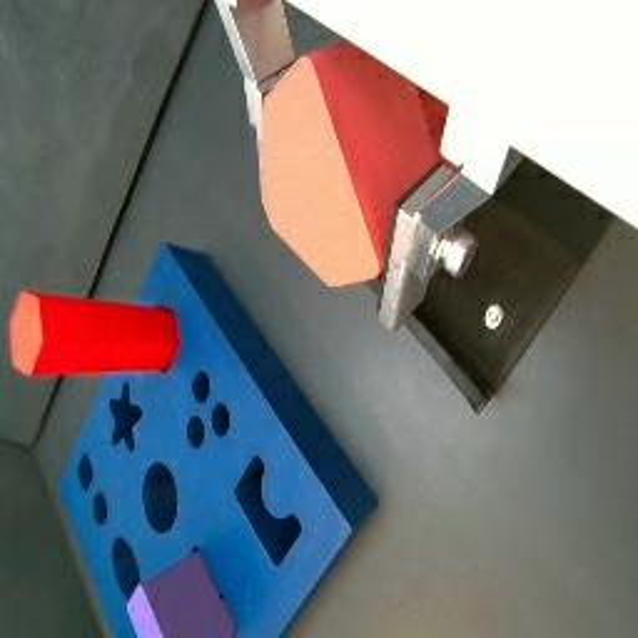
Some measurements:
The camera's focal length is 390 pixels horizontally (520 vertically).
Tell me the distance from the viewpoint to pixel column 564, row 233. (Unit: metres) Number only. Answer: 0.218
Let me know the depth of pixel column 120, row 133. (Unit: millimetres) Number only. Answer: 401
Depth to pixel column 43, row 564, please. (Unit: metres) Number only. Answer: 0.433
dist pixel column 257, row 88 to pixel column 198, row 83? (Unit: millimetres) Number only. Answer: 285
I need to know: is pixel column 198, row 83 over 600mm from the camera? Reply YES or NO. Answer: NO.
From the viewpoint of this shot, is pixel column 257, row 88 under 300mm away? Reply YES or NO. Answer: YES.
